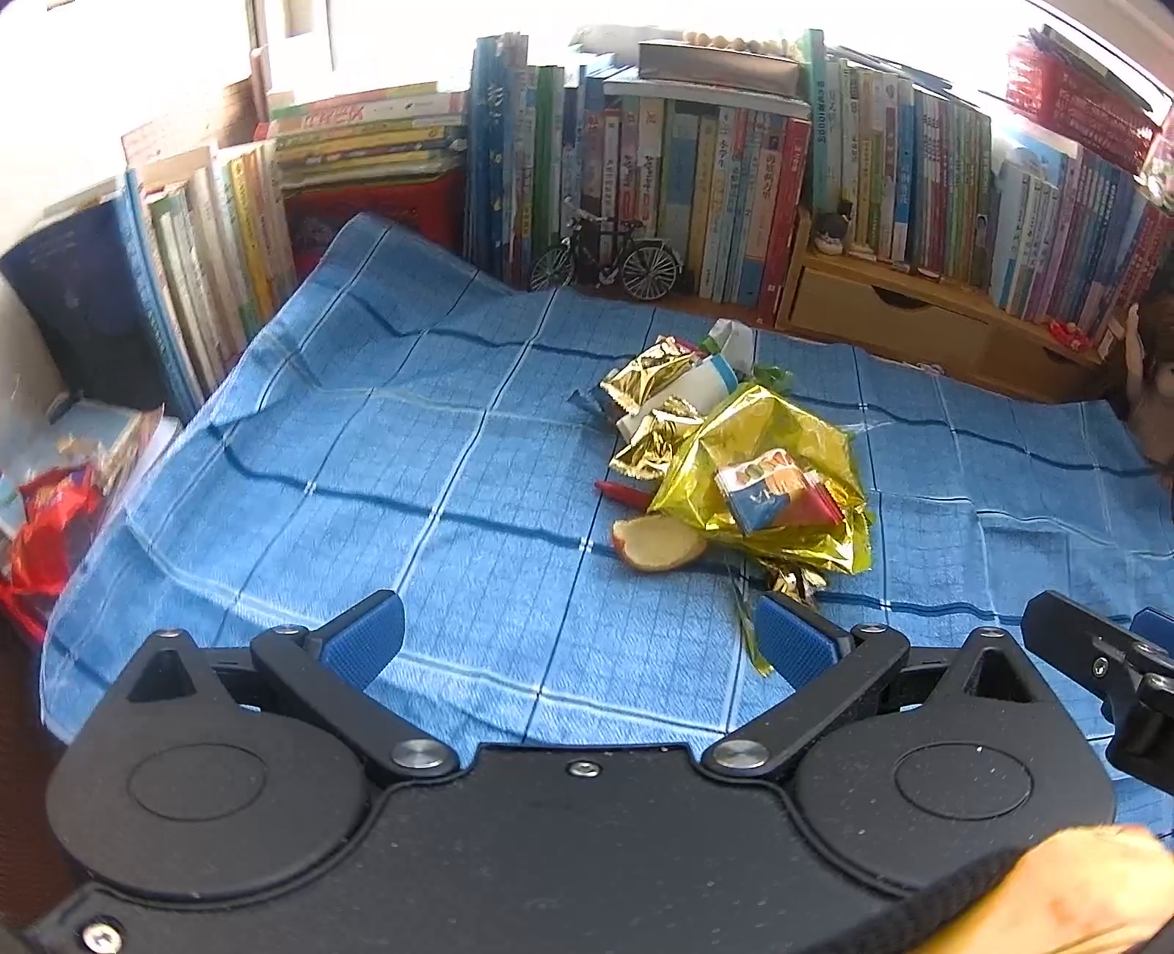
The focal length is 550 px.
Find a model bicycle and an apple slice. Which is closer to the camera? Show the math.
Model bicycle: at (646, 266), depth ≈ 58.0 cm
Apple slice: at (654, 541), depth ≈ 35.6 cm
Comparison: 35.6 < 58.0
Closer to the camera: apple slice
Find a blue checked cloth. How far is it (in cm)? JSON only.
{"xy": [397, 435], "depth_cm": 43.2}
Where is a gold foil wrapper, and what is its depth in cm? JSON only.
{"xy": [756, 422], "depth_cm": 36.6}
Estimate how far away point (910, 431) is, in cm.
45.4
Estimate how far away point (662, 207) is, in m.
0.55
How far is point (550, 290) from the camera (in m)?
0.57
